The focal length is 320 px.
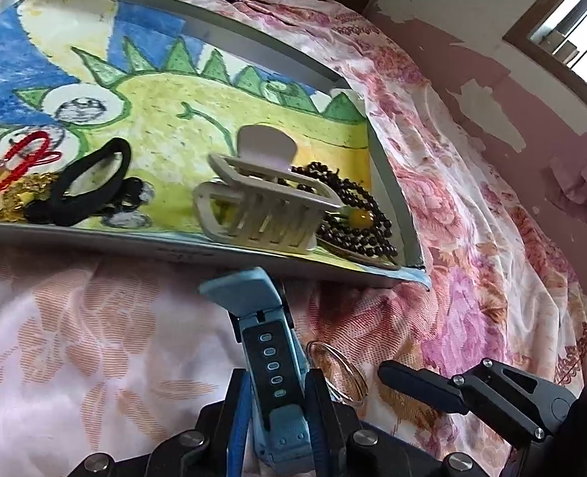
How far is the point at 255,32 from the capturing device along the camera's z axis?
26.6 centimetres

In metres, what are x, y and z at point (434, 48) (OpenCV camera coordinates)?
(0.644, -0.905, 1.159)

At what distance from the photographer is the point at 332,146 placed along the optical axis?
27.4 cm

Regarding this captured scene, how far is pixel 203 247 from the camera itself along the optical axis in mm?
116

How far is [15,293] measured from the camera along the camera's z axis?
8.7cm

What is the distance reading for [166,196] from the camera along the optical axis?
0.153 metres

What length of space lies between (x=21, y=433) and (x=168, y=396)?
6.5cm

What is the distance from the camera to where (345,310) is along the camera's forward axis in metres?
0.197

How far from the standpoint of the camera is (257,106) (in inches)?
9.73

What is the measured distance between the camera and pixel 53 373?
8.1 cm

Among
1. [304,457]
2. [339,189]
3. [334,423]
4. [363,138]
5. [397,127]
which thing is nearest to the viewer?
[334,423]

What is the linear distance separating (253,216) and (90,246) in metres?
0.066

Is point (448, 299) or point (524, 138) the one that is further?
point (524, 138)

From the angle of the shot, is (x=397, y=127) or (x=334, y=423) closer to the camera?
(x=334, y=423)

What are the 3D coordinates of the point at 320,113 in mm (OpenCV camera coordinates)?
(26, -121, 286)

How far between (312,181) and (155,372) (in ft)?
0.376

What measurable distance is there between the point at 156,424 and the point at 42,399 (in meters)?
0.047

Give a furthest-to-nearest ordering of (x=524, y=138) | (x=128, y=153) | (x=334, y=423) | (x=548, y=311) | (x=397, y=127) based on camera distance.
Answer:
(x=524, y=138) > (x=397, y=127) > (x=548, y=311) > (x=128, y=153) > (x=334, y=423)

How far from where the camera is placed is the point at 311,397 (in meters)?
0.097

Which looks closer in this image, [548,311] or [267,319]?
[267,319]

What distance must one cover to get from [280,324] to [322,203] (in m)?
0.053

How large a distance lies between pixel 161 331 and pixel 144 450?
54 mm

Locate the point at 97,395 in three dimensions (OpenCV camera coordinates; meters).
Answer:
(-0.075, 0.056, 0.091)
